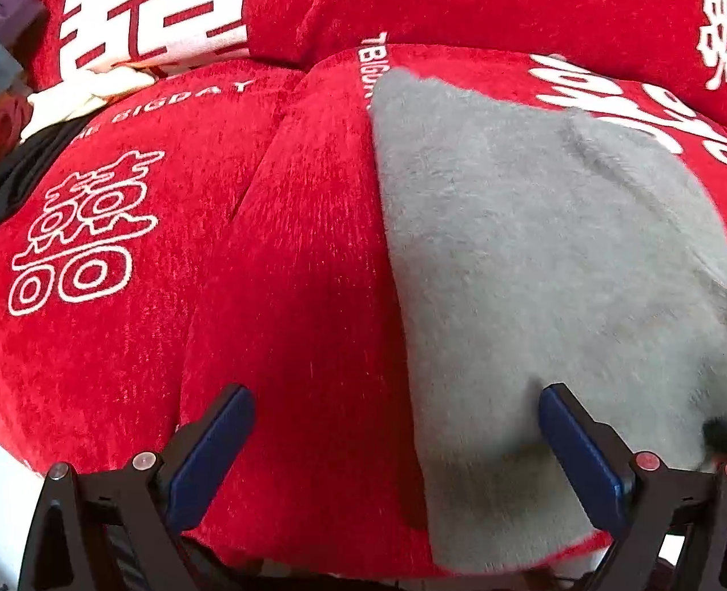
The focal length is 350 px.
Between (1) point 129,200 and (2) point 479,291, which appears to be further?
(1) point 129,200

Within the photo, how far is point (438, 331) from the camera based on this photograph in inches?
4.84

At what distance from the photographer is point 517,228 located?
136mm

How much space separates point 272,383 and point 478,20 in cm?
44.5

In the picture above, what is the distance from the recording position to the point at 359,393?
0.16m

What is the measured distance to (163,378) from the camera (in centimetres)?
18.1

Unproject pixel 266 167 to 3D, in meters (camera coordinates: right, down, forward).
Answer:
(-0.079, -0.101, 0.264)

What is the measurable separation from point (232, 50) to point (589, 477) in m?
0.54

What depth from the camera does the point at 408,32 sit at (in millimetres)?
350

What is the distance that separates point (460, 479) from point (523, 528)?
0.097 feet

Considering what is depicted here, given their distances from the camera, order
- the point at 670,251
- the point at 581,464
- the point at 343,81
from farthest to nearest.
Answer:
the point at 343,81 → the point at 670,251 → the point at 581,464

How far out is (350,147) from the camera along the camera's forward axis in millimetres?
246

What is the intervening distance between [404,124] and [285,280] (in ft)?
0.36

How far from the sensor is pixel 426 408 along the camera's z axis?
116 millimetres

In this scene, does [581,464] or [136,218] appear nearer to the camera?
[581,464]

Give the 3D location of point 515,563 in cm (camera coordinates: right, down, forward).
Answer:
(4.9, 9.3, 8.7)

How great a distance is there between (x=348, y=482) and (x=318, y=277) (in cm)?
10.6

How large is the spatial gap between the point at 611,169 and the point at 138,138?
1.345 ft

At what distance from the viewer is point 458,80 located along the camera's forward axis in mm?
310

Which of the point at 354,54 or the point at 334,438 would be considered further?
the point at 354,54

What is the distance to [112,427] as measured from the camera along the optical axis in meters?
0.16

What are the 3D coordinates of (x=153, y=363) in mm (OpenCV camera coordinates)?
(-126, 41, 183)

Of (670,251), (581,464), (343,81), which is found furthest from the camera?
(343,81)
